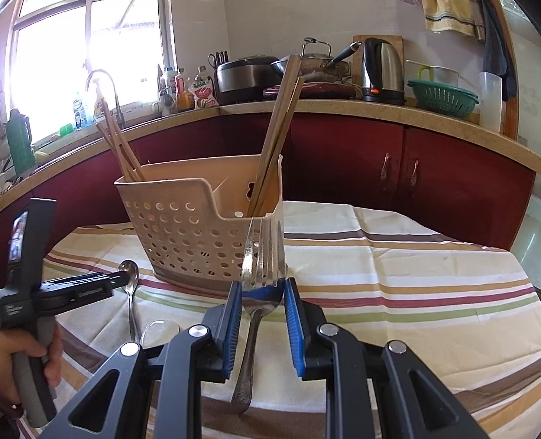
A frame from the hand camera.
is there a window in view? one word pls Yes
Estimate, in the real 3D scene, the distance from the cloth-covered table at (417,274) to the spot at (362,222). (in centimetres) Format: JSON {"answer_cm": 15.9}
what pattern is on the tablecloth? multicoloured stripes on off-white
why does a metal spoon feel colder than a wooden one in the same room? Metal conducts heat away from your skin faster than wood does.
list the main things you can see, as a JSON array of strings ["perforated basket", "wooden utensils", "fork", "spoon", "tablecloth", "black grippers", "hand", "kettle", "cooking pots", "green colander", "cabinets", "countertop", "faucet", "bottles", "window"]
